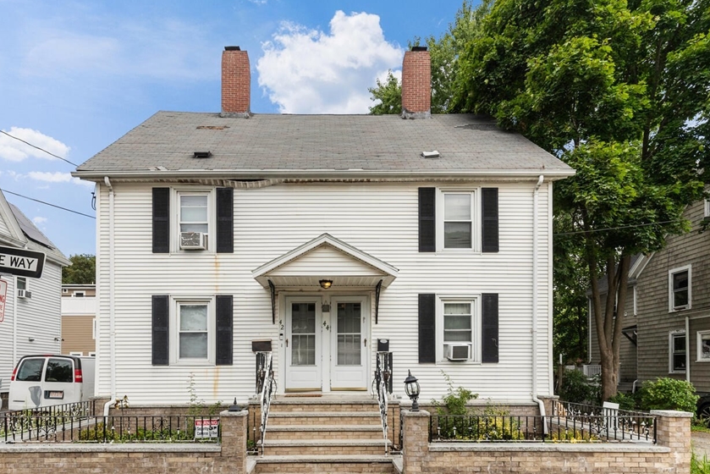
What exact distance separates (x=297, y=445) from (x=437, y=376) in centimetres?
402

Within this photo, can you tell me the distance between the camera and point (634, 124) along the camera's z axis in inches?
561

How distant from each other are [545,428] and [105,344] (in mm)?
9212

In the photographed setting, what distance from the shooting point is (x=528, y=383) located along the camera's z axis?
12676 mm

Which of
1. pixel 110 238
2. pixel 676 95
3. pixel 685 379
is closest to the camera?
pixel 110 238

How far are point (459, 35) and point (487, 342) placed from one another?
16073mm

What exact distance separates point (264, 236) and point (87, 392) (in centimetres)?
594

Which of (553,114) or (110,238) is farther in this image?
(553,114)

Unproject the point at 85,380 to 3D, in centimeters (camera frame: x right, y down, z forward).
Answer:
(-654, 347, 1354)

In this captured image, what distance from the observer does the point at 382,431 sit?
33.5 ft

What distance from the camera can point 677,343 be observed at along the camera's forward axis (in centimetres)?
2089

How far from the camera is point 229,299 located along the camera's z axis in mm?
12348

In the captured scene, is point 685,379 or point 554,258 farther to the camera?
point 685,379

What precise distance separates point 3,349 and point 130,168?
12478 mm

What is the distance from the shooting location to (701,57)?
13718mm

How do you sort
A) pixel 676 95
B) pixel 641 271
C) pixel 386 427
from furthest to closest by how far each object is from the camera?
pixel 641 271 > pixel 676 95 > pixel 386 427

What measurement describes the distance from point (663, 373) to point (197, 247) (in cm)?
1796

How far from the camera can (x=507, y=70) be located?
15893 millimetres

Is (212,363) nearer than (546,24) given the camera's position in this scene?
Yes

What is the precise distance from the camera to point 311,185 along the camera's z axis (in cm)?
1267

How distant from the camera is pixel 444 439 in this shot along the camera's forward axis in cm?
1035

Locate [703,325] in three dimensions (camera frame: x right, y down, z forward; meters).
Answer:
(11.16, 2.82, 18.71)

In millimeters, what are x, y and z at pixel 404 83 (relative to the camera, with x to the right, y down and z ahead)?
(1486, -4601, 16836)
